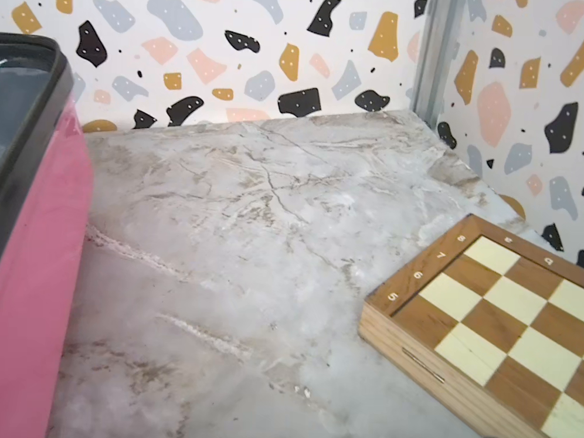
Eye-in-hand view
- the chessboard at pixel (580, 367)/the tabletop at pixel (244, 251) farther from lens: the tabletop
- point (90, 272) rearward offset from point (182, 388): 6.8 centimeters
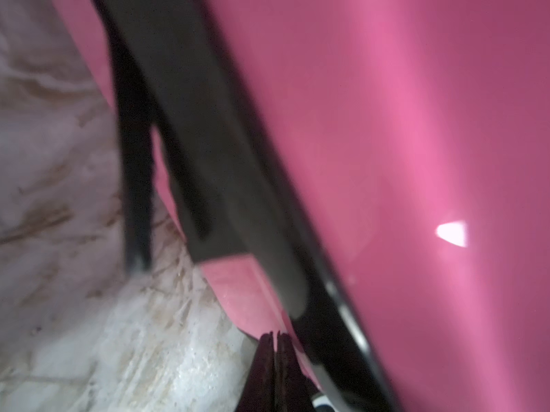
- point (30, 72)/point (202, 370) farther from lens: point (202, 370)
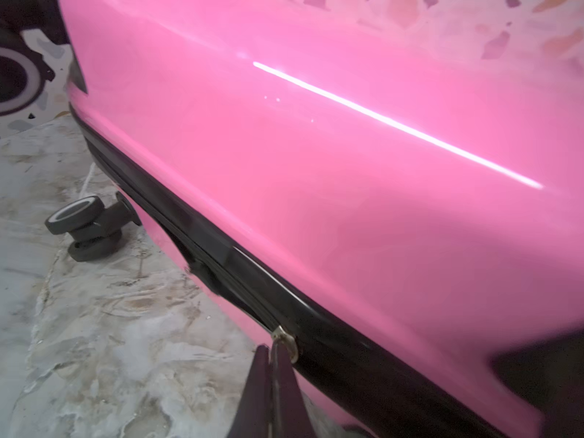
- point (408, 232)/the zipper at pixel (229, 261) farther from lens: the zipper at pixel (229, 261)
